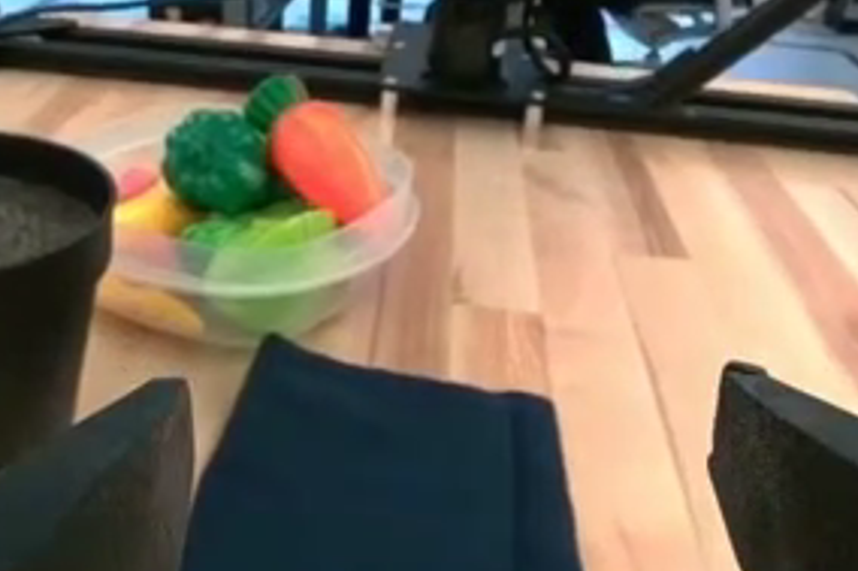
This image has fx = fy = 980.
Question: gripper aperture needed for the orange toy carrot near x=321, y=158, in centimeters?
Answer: 3.8 cm

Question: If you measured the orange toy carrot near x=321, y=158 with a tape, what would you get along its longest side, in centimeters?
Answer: That's around 6.0 cm.

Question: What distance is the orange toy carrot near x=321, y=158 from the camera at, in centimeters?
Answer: Roughly 44.8 cm.

